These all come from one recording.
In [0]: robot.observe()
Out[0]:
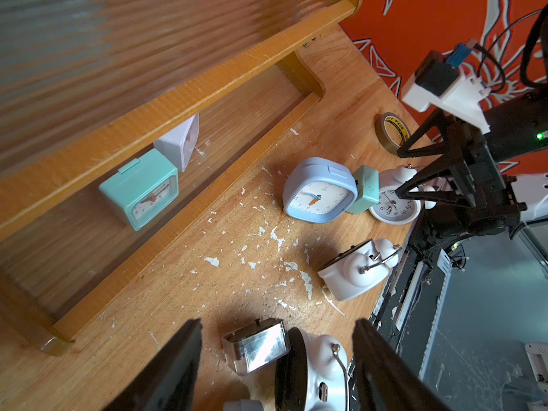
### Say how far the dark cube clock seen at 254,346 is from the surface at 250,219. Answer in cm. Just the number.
15.0

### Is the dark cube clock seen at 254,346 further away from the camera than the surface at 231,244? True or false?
false

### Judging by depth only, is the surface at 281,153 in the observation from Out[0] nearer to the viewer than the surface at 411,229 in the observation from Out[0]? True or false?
true

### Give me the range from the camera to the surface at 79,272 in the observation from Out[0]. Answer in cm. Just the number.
23.0

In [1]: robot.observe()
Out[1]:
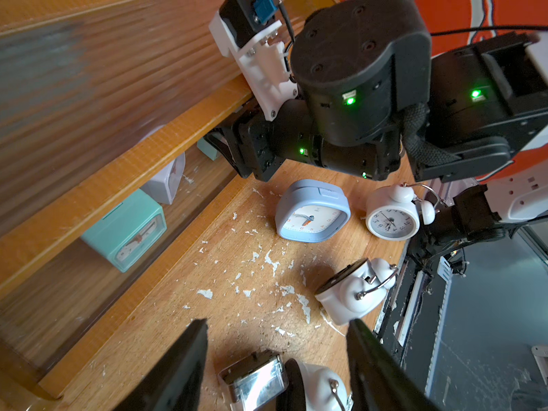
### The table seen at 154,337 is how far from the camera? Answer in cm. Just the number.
24.8

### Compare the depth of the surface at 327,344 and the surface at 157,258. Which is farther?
surface at 327,344

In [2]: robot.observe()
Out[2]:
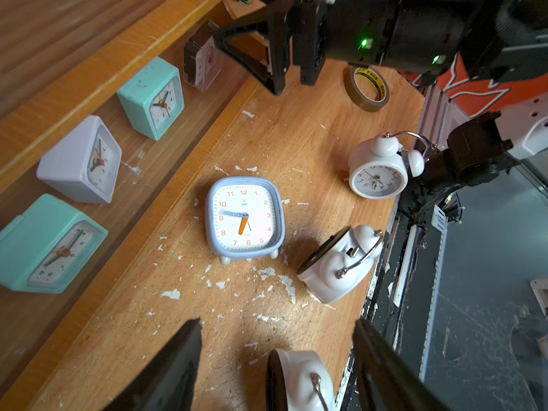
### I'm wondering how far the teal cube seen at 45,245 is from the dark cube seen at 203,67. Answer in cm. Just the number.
24.2

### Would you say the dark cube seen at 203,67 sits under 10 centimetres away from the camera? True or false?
false

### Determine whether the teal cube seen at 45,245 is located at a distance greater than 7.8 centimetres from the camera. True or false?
true

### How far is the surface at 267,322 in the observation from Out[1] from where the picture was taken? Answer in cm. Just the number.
30.0

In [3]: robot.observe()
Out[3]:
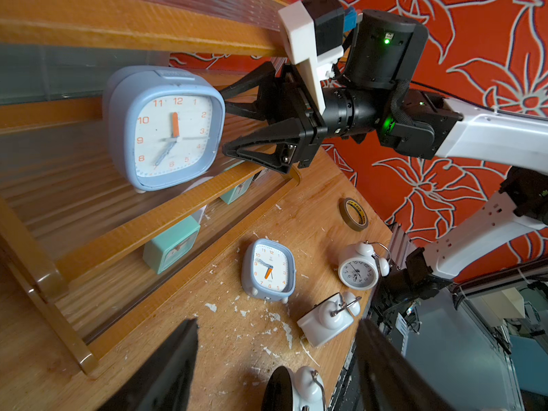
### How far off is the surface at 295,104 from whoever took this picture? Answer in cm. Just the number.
24.4

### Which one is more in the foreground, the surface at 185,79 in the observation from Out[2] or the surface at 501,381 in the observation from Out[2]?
surface at 185,79 in the observation from Out[2]

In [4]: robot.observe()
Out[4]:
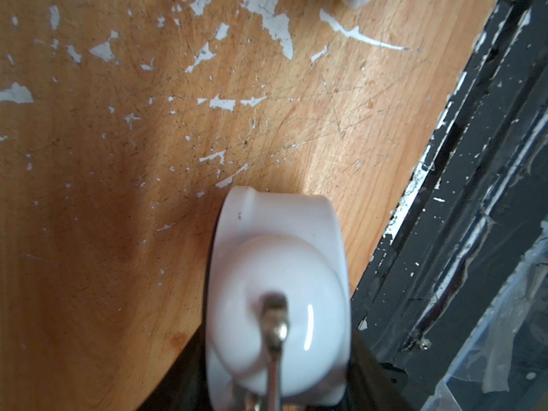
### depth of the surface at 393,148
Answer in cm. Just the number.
14.2

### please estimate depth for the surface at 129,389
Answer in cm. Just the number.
18.8

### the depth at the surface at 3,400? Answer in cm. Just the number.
18.2

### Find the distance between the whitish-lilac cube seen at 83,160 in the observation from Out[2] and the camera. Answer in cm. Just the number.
18.3

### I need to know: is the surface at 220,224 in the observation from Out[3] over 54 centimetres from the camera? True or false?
false

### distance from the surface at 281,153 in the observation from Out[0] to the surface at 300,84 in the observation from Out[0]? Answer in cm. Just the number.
15.6

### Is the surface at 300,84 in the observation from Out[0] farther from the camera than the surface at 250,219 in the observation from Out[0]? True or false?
true

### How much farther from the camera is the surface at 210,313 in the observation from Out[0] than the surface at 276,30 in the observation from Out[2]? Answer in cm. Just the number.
8.0

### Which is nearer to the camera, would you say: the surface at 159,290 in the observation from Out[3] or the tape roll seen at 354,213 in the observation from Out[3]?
surface at 159,290 in the observation from Out[3]

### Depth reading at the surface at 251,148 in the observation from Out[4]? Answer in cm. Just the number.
13.5

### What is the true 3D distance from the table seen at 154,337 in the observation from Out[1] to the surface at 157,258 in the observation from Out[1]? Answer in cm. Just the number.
7.8

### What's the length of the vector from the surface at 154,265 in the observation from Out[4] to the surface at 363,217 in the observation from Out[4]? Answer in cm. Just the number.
14.3

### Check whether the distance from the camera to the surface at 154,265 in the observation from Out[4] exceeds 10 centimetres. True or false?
true

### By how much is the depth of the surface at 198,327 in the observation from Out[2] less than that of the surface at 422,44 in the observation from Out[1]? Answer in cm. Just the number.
2.1

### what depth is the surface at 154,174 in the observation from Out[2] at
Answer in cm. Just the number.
27.8

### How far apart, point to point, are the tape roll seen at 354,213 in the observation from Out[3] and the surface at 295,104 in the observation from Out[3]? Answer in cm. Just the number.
52.2

